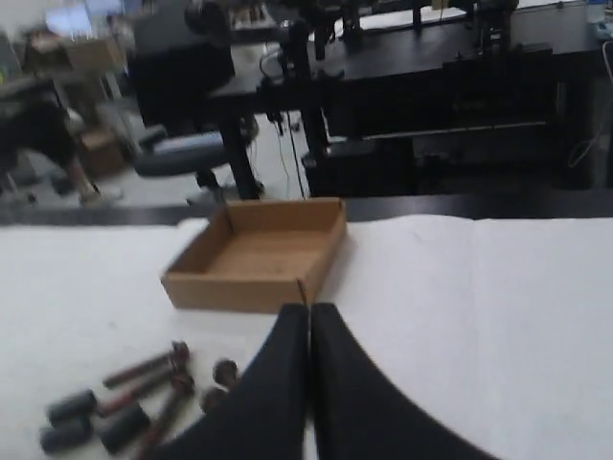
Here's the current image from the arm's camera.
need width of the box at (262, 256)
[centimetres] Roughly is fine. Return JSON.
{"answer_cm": 14}

